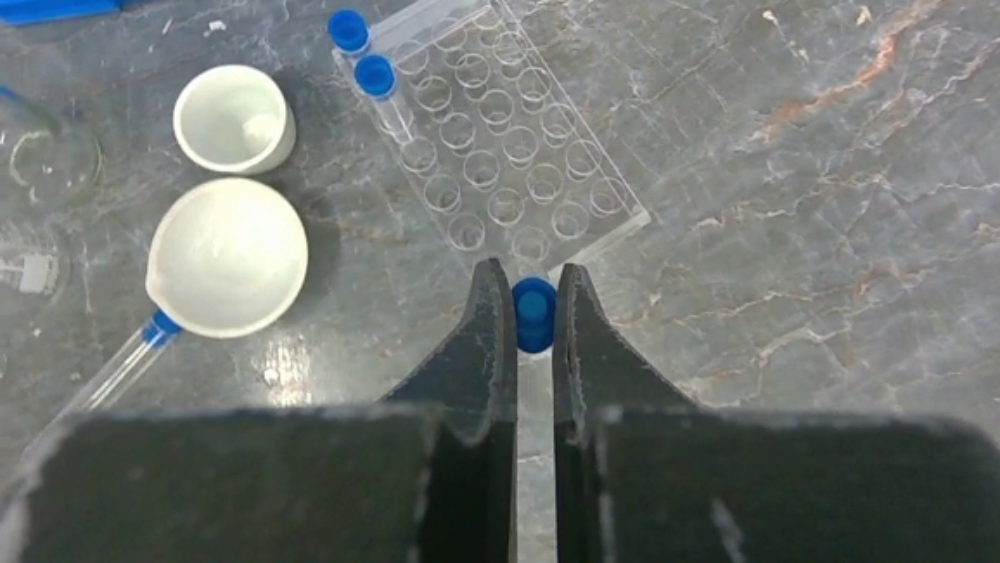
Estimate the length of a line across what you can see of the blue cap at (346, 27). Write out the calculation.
Actual size ≈ 1.5 cm
Opposite edges: (338, 10), (358, 49)
Apparent size = √((358 − 338)² + (49 − 10)²) = 44 px
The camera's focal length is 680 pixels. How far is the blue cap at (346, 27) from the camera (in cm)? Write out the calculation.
Distance from the camera = focal length × actual size ÷ apparent size = 680 × 1.5 ÷ 44 = 23.2 cm
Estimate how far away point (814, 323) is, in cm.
30.5
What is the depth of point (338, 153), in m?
0.310
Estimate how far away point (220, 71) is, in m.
0.276
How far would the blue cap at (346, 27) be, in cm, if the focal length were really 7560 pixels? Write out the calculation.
Distance from the camera = focal length × actual size ÷ apparent size = 7560 × 1.5 ÷ 44 = 257.7 cm
